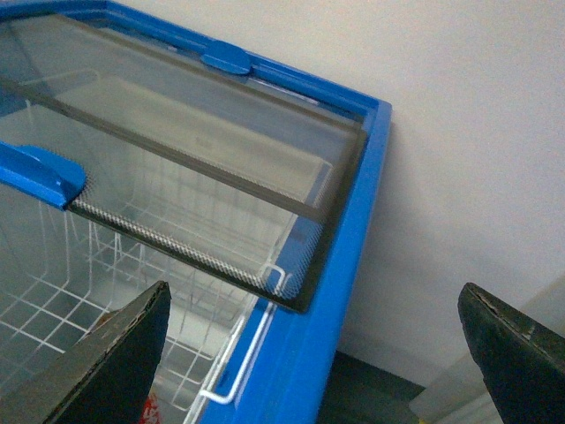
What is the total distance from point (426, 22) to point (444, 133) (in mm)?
163

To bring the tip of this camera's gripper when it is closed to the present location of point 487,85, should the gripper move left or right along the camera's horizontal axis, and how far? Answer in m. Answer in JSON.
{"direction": "right", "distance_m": 0.281}

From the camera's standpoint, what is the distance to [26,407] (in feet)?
0.193

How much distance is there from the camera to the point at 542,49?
44.9 cm

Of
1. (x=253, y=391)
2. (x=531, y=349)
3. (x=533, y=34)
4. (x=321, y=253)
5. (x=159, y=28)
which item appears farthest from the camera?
(x=159, y=28)

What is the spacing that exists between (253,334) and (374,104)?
1.325ft

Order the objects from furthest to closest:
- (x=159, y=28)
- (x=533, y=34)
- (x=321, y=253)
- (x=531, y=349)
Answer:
1. (x=159, y=28)
2. (x=533, y=34)
3. (x=321, y=253)
4. (x=531, y=349)

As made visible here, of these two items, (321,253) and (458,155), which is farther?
(458,155)

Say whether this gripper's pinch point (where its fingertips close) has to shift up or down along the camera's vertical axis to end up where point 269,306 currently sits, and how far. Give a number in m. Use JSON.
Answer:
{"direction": "down", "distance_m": 0.049}

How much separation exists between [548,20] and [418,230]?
14.08 inches

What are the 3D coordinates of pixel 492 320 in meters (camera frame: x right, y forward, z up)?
(0.051, 0.085, -0.025)

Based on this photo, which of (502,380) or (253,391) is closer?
(502,380)

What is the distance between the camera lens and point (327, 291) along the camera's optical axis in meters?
0.247

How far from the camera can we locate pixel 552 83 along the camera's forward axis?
0.466 metres

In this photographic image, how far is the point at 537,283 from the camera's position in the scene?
0.638m

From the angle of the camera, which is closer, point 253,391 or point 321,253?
point 253,391

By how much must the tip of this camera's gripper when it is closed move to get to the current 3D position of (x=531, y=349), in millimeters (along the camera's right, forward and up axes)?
(45, -26, -6)

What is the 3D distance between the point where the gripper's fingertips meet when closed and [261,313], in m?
0.188

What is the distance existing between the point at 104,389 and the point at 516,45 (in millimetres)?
575

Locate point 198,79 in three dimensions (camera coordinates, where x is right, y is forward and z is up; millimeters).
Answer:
(-124, 515, 202)

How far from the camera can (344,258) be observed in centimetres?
27.3

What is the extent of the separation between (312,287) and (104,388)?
0.201 metres

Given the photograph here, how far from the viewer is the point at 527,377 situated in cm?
7.6

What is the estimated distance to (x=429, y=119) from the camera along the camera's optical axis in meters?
0.545

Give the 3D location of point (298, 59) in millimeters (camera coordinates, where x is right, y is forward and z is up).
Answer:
(26, 576, 257)

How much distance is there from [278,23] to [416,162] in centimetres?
31.8

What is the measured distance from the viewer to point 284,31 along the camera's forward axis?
0.558 metres
